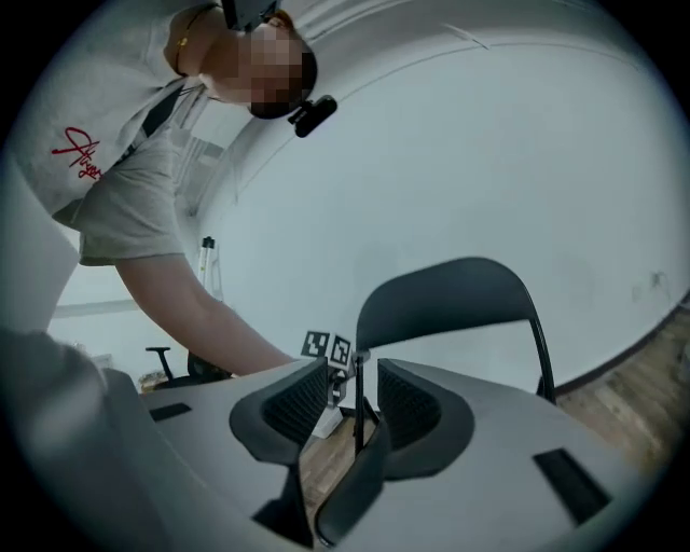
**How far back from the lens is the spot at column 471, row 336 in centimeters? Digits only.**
50.4

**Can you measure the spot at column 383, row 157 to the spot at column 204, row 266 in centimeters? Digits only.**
198.2

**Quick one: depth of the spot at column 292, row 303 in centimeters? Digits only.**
97.7

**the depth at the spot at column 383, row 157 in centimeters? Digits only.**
67.4

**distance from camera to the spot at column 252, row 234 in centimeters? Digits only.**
121.5

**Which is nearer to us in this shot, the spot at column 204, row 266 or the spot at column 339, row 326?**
spot at column 339, row 326

